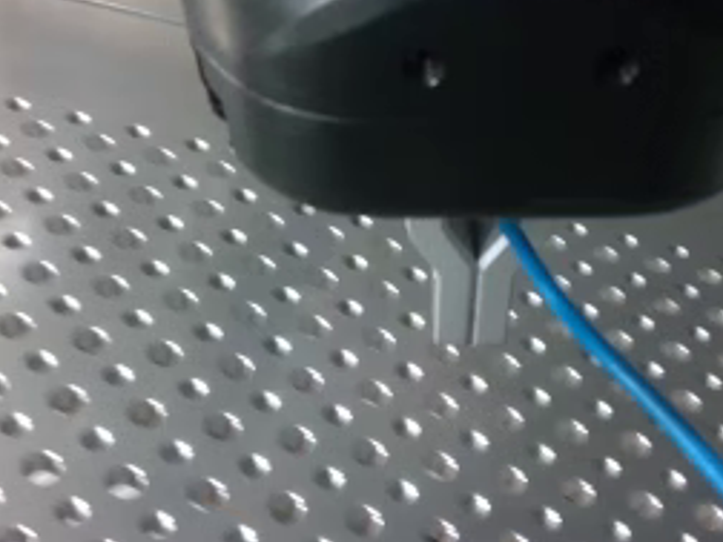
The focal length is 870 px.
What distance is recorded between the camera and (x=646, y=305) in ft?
0.98

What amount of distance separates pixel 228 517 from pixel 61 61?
188 millimetres

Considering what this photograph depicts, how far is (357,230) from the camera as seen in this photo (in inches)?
11.60

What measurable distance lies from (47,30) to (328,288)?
0.15m

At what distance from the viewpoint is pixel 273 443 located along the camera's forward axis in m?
0.23

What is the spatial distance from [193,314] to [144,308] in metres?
0.01

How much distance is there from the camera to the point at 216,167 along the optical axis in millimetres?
304

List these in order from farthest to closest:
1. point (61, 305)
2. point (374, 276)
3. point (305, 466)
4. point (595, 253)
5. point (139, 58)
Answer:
point (139, 58), point (595, 253), point (374, 276), point (61, 305), point (305, 466)

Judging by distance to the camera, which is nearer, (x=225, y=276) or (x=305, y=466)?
(x=305, y=466)

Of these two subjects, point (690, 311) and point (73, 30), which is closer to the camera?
point (690, 311)

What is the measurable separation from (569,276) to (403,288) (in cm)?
6.2

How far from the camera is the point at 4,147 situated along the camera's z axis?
0.29m

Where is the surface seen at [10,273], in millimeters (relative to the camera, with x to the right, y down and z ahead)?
(-100, 1, 256)

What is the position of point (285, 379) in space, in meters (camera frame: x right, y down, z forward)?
(-0.022, 0.031, 0.249)

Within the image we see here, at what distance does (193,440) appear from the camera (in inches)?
9.08

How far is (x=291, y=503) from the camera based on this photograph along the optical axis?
22.6cm

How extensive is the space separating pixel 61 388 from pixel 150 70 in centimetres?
14.3

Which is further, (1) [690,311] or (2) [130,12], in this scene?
(2) [130,12]

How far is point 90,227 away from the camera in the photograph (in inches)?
10.74

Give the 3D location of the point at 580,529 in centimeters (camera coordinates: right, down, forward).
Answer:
(6.0, 7.0, 23.4)

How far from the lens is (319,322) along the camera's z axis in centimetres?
26.7

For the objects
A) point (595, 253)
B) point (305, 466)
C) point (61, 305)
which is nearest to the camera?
point (305, 466)

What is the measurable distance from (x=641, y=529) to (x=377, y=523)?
0.07 m
